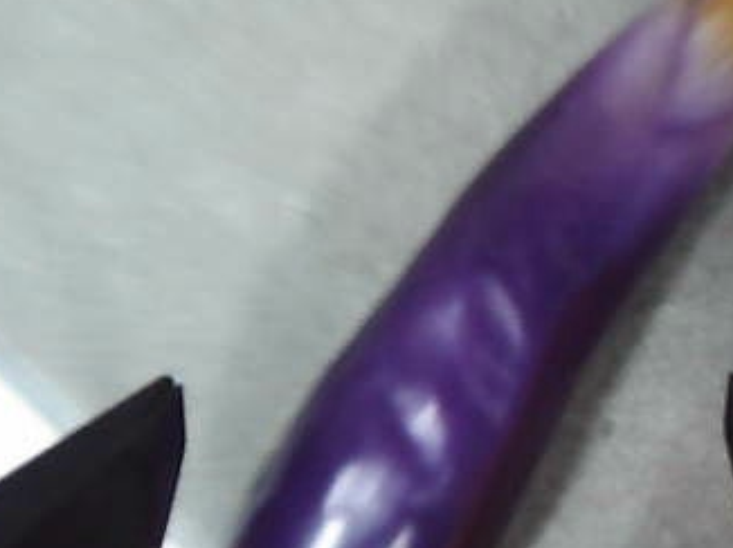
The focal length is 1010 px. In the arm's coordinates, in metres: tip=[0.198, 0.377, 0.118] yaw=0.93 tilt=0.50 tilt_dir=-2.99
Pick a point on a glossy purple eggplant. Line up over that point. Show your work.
Glossy purple eggplant: at (378, 513)
Where the gripper would land: (590, 316)
Gap right in the picture ≈ -0.032 m
Gap up in the picture ≈ -0.034 m
Picture right, in the arm's axes = (cos(yaw), sin(yaw)) = (cos(0.93), sin(0.93)) = (0.598, 0.802)
Picture up, in the arm's axes = (-sin(yaw), cos(yaw)) = (-0.802, 0.598)
Move = gap right × picture right + gap up × picture up = -0.032 × (0.598, 0.802) + (-0.034) × (-0.802, 0.598) = (0.008, -0.046) m
Target = tip + move = (0.198, 0.377) + (0.008, -0.046) = (0.206, 0.331) m
Distance to move = √(0.008² + (-0.046)²) = 0.047 m
Lined up before the move (within 0.02 m)? 0.047 ≥ 0.02, so no
